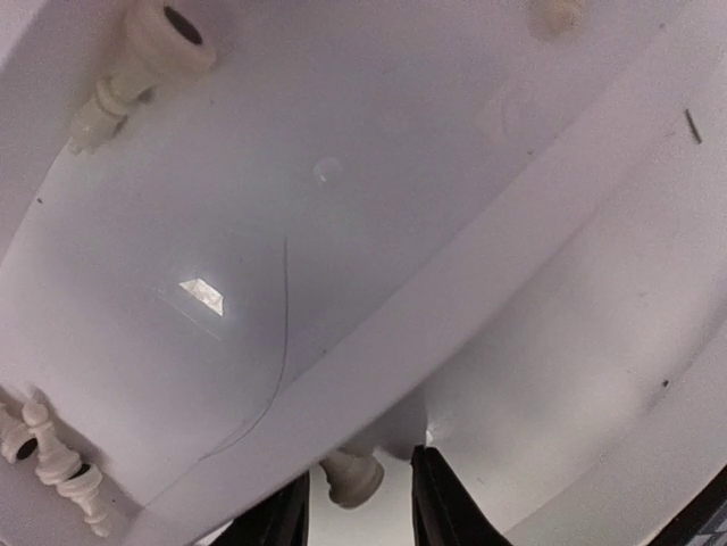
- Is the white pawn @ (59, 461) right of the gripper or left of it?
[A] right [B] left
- [B]
